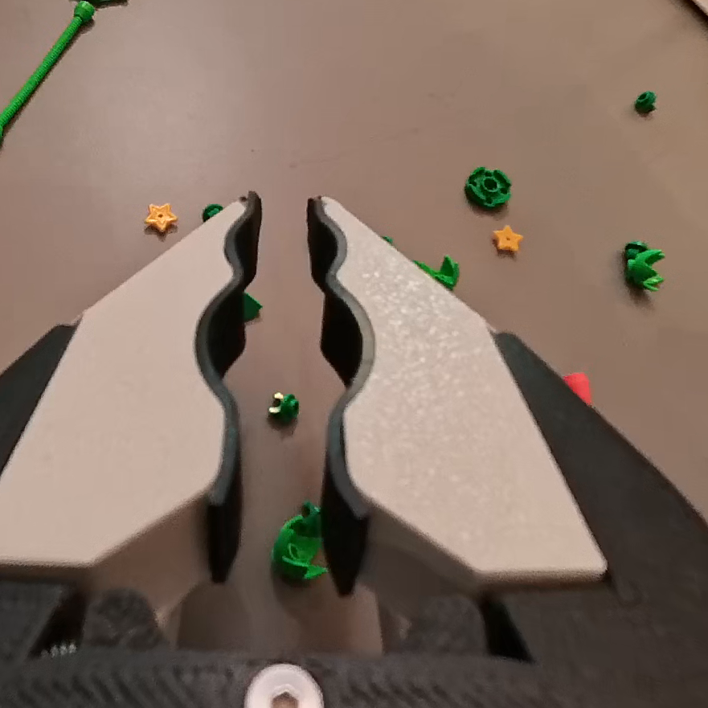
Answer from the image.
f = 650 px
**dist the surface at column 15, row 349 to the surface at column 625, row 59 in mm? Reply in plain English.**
270 millimeters

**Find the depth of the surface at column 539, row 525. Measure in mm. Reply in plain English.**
I'd say 73 millimeters.

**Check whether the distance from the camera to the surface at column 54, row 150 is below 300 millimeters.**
Yes

